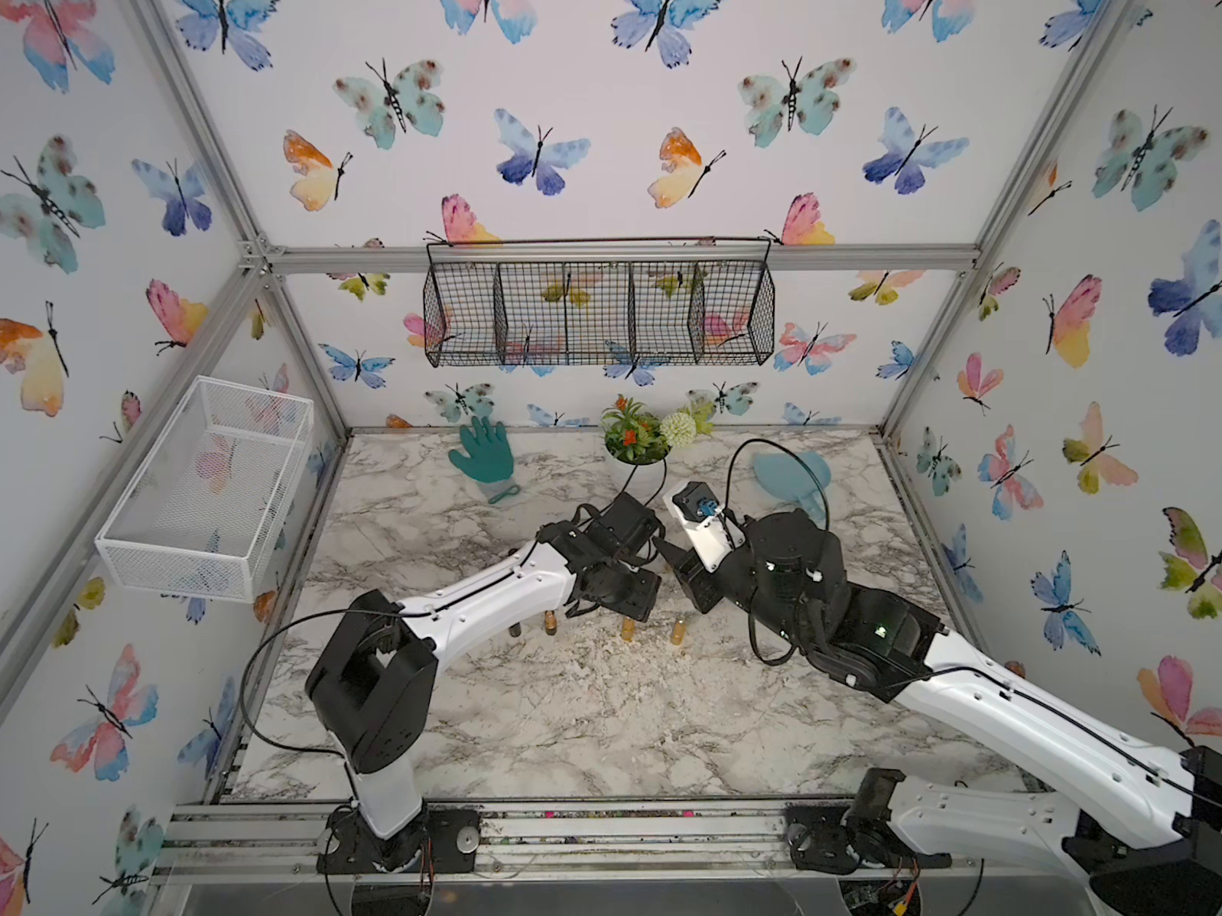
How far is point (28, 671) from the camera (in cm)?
52.3
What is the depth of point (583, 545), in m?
0.621
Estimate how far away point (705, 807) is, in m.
0.786
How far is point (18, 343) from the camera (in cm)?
59.3
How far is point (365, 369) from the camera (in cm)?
115.6
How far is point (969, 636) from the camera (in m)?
0.975
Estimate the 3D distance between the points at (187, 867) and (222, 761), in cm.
15.3
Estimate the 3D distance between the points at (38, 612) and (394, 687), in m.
0.374
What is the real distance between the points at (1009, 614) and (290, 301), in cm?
139.0
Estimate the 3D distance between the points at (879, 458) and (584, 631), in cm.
72.9
